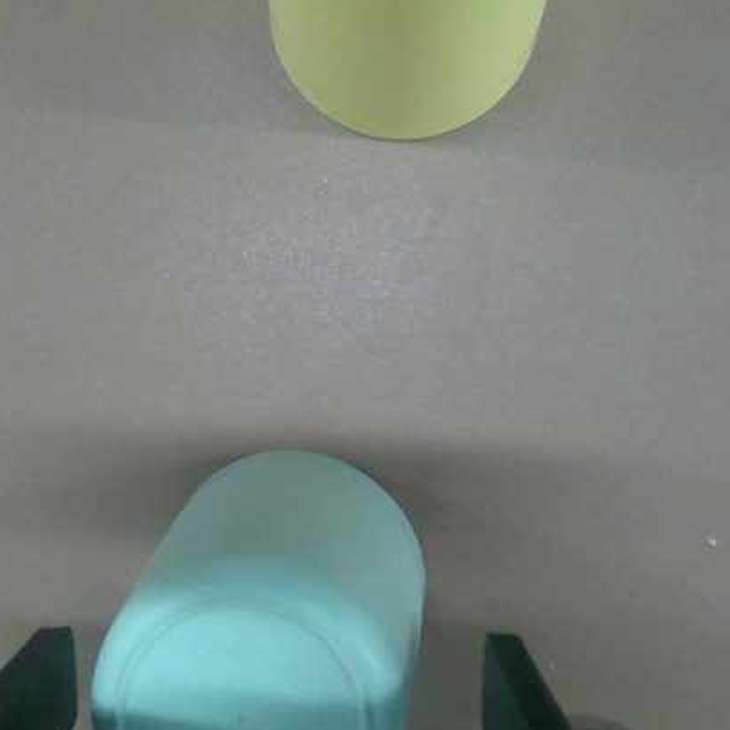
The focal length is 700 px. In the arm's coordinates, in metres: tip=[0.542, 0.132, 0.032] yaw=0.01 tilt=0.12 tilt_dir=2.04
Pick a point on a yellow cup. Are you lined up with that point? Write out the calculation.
Yellow cup: pixel (405, 53)
Spot straight below the gripper: (285, 651)
Gap right in the image ≈ 0.030 m
Gap up in the image ≈ 0.138 m
Image right, in the arm's axes = (cos(yaw), sin(yaw)) = (cos(0.01), sin(0.01)) = (1.000, 0.010)
Image up, in the arm's axes = (-sin(yaw), cos(yaw)) = (-0.010, 1.000)
Move = gap right · image right + gap up · image up = 0.030 · (1.000, 0.010) + 0.138 · (-0.010, 1.000) = (0.029, 0.138) m
Goal = tip + move = (0.542, 0.132) + (0.029, 0.138) = (0.571, 0.270) m
Length of the move = √(0.029² + 0.138²) = 0.141 m
Lined up (within 0.02 m)? 0.141 ≥ 0.02, so no
